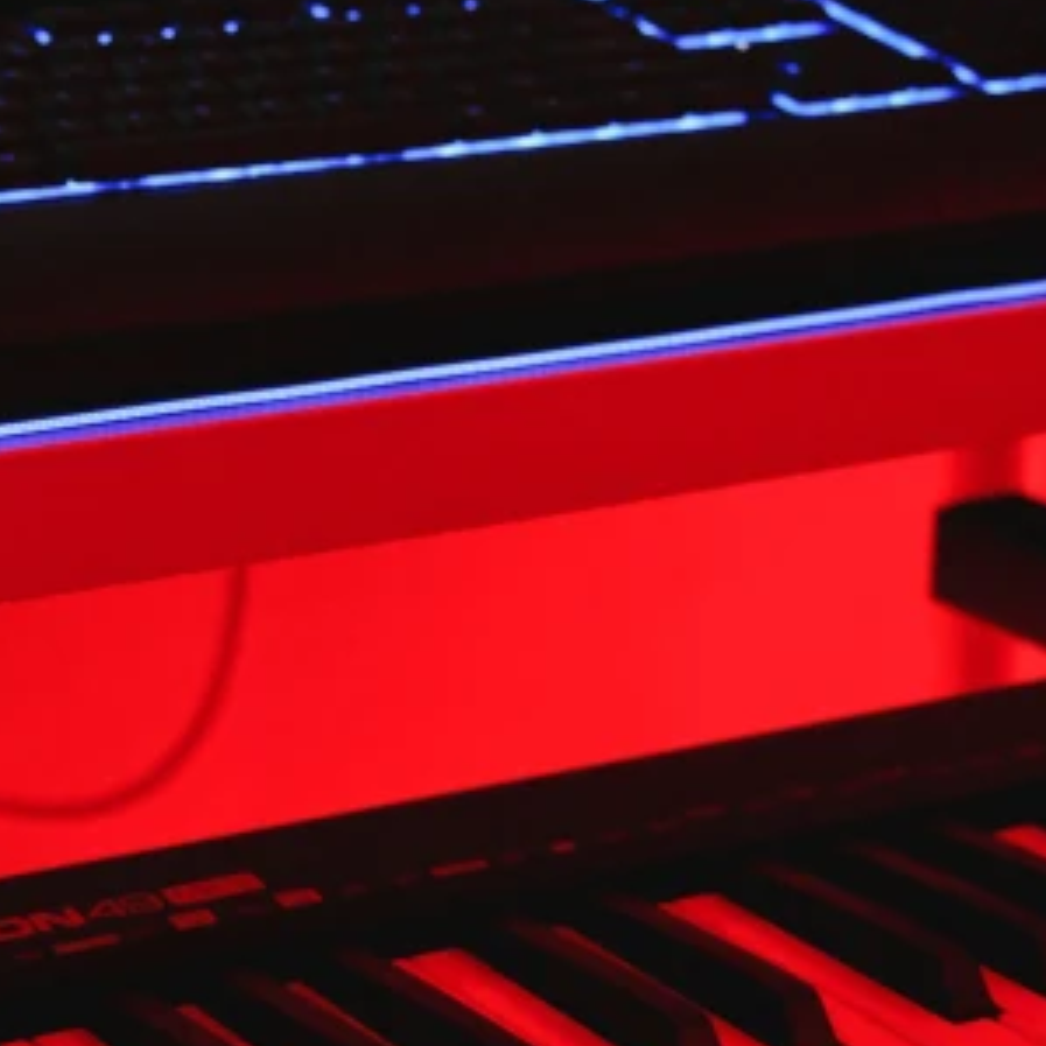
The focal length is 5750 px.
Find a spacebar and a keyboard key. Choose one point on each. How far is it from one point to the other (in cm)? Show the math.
Spacebar: at (260, 145), depth ≈ 139.2 cm
Keyboard key: at (953, 1040), depth ≈ 133.7 cm
Gap in the image plane ≈ 26.6 cm
Depth gap = 139.2 − 133.7 = 5.5 cm
Straight-line distance = √(gap in the image plane² + depth gap²) = √(26.6² + 5.5²) = 27.2 cm
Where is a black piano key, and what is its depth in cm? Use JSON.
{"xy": [963, 914], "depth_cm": 139.9}
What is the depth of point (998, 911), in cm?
139.5
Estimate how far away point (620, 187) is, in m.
1.39
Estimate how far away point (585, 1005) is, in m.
1.35
